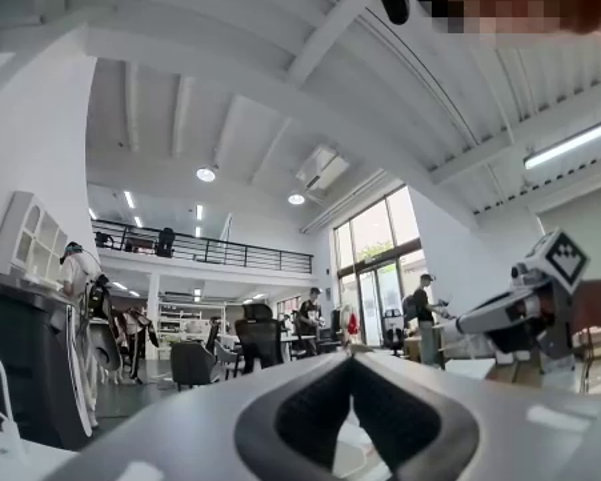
[INFO] range to the point at [452, 104]: 1.3 metres.
[INFO] real distance the point at [365, 295] to the point at [228, 127]: 6.2 metres.
[INFO] Euclidean distance the point at [237, 256] to the point at [452, 104]: 6.5 metres.
[INFO] camera depth of the point at [216, 187]: 6.6 metres.
